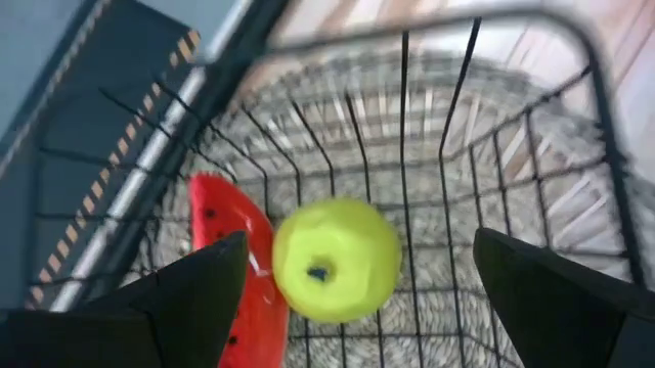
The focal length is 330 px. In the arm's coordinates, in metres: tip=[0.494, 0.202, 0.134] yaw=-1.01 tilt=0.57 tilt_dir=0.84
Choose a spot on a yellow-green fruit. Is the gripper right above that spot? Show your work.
Yellow-green fruit: at (338, 254)
Spot straight below the gripper: (372, 247)
Gap right in the image ≈ -0.017 m
Gap up in the image ≈ -0.003 m
Image right, in the arm's axes = (cos(yaw), sin(yaw)) = (cos(-1.01), sin(-1.01)) = (0.532, -0.847)
Image up, in the arm's axes = (-sin(yaw), cos(yaw)) = (0.847, 0.532)
Move = gap right × image right + gap up × image up = -0.017 × (0.532, -0.847) + (-0.003) × (0.847, 0.532) = (-0.012, 0.013) m
Target = tip + move = (0.494, 0.202) + (-0.012, 0.013) = (0.482, 0.215) m
Length of the move = √((-0.012)² + 0.013²) = 0.018 m
Lined up (within 0.02 m)? 0.018 < 0.02, so yes
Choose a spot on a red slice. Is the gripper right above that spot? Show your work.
Red slice: at (226, 214)
Spot straight below the gripper: (372, 247)
Gap right in the image ≈ -0.087 m
Gap up in the image ≈ 0.021 m
Image right, in the arm's axes = (cos(yaw), sin(yaw)) = (cos(-1.01), sin(-1.01)) = (0.532, -0.847)
Image up, in the arm's axes = (-sin(yaw), cos(yaw)) = (0.847, 0.532)
Move = gap right × image right + gap up × image up = -0.087 × (0.532, -0.847) + 0.021 × (0.847, 0.532) = (-0.028, 0.085) m
Target = tip + move = (0.494, 0.202) + (-0.028, 0.085) = (0.466, 0.287) m
Length of the move = √((-0.028)² + 0.085²) = 0.089 m
Lined up (within 0.02 m)? 0.089 ≥ 0.02, so no
